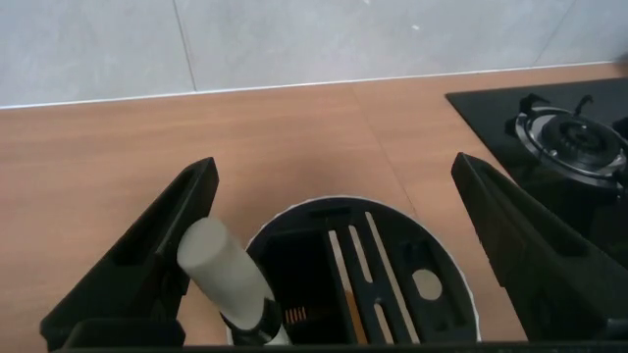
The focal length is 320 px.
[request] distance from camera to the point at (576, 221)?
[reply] 16.5 in.
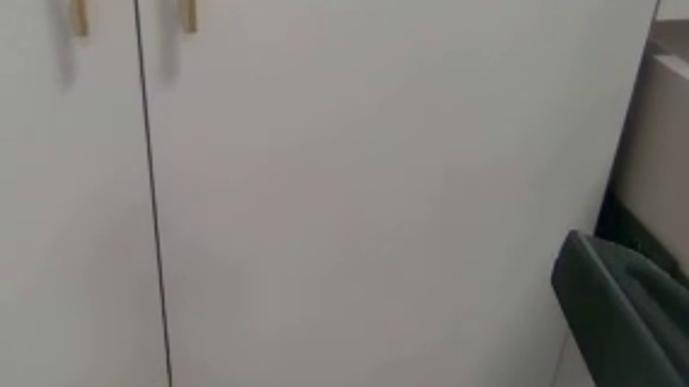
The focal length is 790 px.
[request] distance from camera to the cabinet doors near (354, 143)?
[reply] 27.2 in.
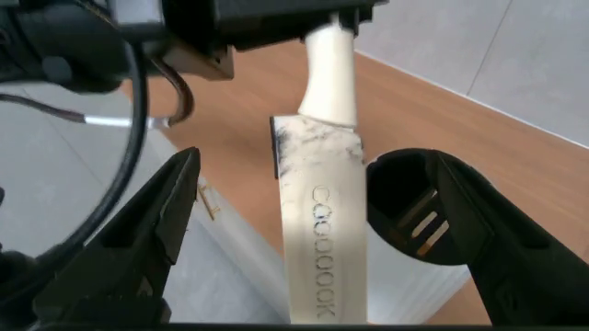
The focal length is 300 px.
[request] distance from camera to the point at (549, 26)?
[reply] 20.8 in.
